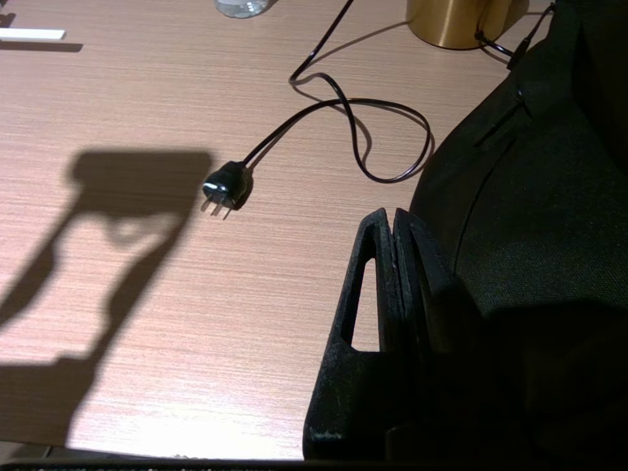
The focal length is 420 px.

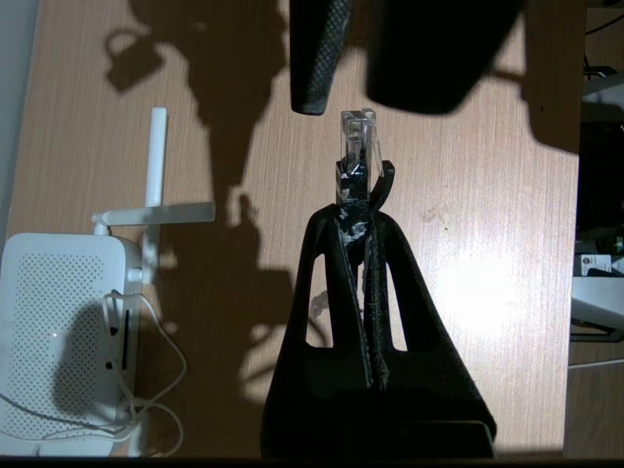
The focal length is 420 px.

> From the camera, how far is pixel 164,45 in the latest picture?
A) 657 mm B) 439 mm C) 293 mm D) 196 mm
B
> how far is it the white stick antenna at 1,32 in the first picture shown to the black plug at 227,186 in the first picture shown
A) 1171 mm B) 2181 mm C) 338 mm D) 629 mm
C
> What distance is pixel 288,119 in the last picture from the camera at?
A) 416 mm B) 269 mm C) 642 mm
A
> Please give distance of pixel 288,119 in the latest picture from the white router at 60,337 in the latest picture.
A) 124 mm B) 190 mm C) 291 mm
C
